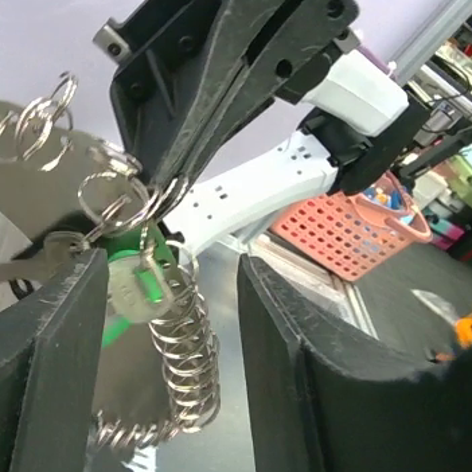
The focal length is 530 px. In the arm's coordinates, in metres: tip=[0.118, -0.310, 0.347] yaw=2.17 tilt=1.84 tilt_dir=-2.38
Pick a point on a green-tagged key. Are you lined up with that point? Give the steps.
Green-tagged key: pixel (131, 281)
Where the gripper would land if it went straight down: below the picture
Offset right in the picture: about 0.002 m
Offset up in the picture: about 0.021 m
Picture right, in the arm's axes = (cos(yaw), sin(yaw)) = (cos(2.17), sin(2.17)) = (-0.564, 0.826)
Picture up, in the arm's axes = (-sin(yaw), cos(yaw)) = (-0.826, -0.564)
Move = offset right * picture right + offset up * picture up = 0.002 * (-0.564, 0.826) + 0.021 * (-0.826, -0.564) = (-0.018, -0.010) m
Goal = tip + move = (0.118, -0.310) + (-0.018, -0.010) = (0.100, -0.320) m
Length of the move = sqrt((-0.018)^2 + (-0.010)^2) = 0.021 m
Lined up (within 0.02 m)? 0.021 >= 0.02, so no
